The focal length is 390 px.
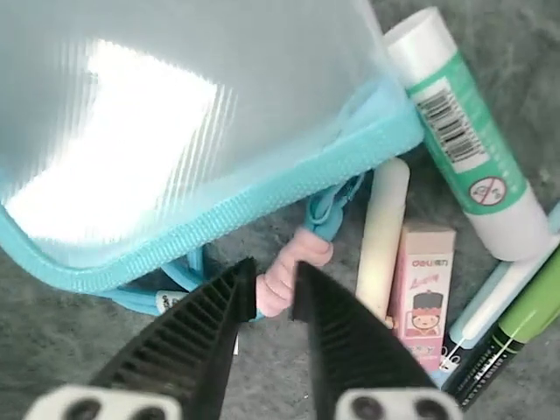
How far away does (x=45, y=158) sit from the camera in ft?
0.43

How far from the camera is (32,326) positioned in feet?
0.53

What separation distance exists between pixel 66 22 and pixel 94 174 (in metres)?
0.05

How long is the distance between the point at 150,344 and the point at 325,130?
78mm

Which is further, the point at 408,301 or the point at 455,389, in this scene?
the point at 455,389

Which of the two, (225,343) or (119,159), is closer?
(225,343)

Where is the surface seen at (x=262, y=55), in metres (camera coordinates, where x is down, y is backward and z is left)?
(-0.046, -0.118, 0.008)

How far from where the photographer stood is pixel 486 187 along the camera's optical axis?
11.6cm

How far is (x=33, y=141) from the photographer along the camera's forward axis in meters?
0.13

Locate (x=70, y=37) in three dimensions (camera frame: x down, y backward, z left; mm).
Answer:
(-51, -117, 65)

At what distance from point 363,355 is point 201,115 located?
8.5 cm

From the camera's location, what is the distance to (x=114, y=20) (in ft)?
0.38

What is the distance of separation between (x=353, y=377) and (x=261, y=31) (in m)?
0.10

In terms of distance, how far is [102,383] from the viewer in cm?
7.8

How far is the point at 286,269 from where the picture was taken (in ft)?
0.45

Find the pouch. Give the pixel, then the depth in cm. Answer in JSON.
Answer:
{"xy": [175, 130], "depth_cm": 12.7}

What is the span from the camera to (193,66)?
4.69 inches

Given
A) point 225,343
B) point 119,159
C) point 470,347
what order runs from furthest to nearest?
point 470,347, point 119,159, point 225,343
